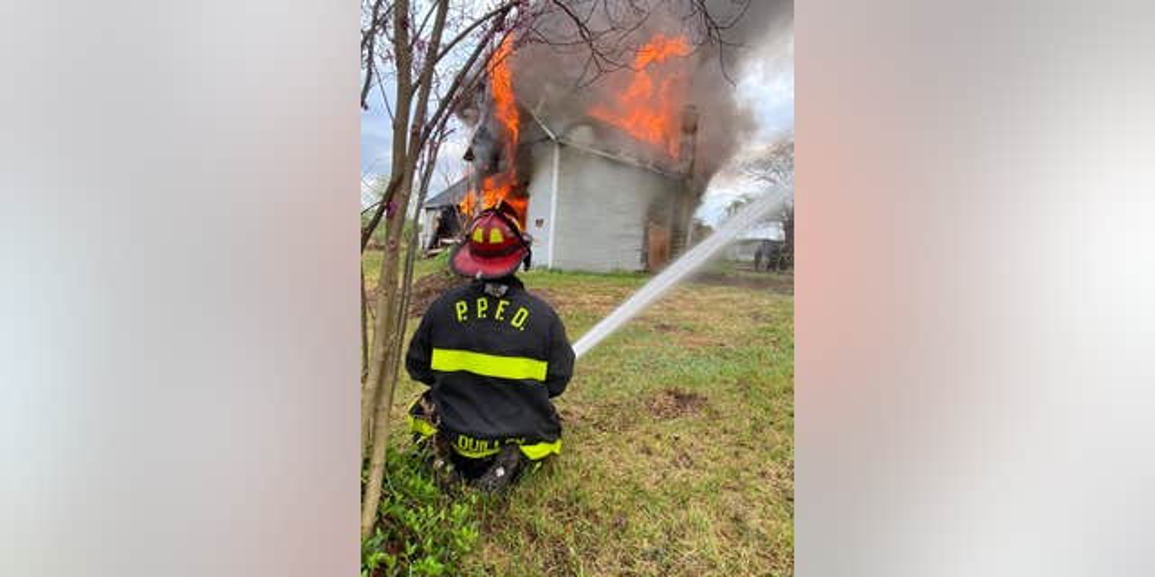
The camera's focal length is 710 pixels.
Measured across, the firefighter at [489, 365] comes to 0.7 metres.
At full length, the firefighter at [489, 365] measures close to 1.2 metres.
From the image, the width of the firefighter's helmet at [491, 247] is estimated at 0.3 metres.
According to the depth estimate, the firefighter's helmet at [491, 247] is 3.1 metres from the camera.
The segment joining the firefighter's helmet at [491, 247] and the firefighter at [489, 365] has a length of 0.5 metres.
